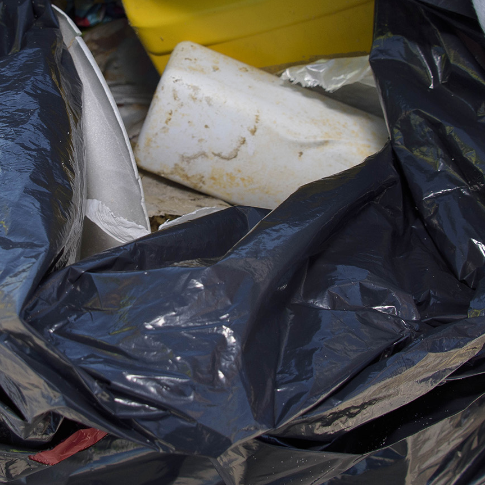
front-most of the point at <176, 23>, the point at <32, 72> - The point at <32, 72>
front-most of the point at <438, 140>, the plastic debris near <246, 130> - The point at <438, 140>
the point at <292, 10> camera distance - 22 in
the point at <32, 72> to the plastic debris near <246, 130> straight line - 5 in
